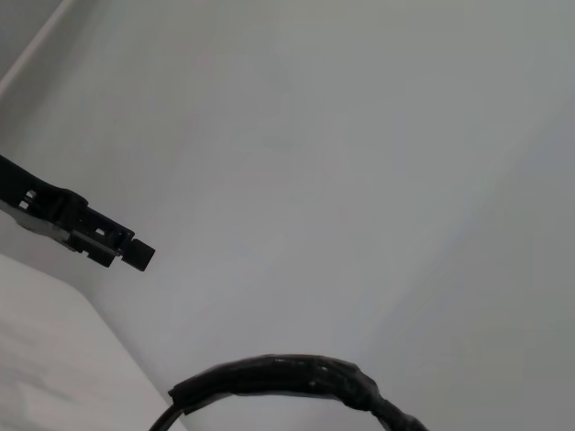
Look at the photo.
please estimate depth for the point at (135, 101)
Give it in cm.
95.5 cm
i need the depth for the point at (507, 270)
Give it in cm.
50.8 cm
Estimate how far the point at (135, 101) lies from the point at (67, 381) in the physical scene. Give it in cm.
53.3 cm
Tell me how far into the scene the point at (135, 47) sits, measured from the camera. Give it in cm.
101.4 cm
Estimate how far from the lens the point at (188, 187) is. Give it in cm.
80.2 cm
How much distance separates the camera from the point at (359, 98) (cm)?
69.4 cm
Check whether the distance from the camera to the point at (351, 315) is below 130 cm. Answer yes or no.
yes
